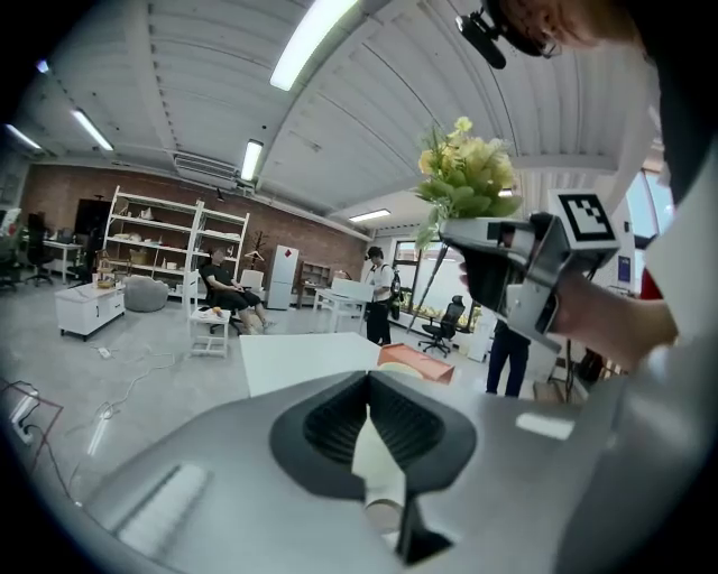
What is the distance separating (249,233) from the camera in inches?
133.89

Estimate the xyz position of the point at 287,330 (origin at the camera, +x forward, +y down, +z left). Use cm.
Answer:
(269.4, 71.9, 130.0)

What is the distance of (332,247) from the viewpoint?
15.985ft

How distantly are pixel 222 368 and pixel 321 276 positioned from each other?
369.3cm

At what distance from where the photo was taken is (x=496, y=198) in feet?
0.508

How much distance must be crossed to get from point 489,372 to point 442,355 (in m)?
1.371

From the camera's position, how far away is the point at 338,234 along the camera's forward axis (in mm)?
4909

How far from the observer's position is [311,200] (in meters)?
3.765

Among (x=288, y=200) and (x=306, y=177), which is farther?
(x=288, y=200)

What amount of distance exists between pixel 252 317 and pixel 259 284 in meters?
0.794

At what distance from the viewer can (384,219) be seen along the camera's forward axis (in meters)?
4.364

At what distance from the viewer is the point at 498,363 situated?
1.339 m

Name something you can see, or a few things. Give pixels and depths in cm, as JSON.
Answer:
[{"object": "bouquet", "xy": [466, 174], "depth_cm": 15.6}, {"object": "orange box", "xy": [415, 362], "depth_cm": 53.7}]

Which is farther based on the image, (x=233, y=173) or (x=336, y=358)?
(x=233, y=173)

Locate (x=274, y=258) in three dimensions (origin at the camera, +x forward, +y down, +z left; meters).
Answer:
(3.477, -0.662, 1.998)

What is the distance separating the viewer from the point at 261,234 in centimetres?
359.7

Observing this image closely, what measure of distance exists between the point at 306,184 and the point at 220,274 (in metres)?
2.411

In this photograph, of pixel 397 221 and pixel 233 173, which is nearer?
pixel 233 173
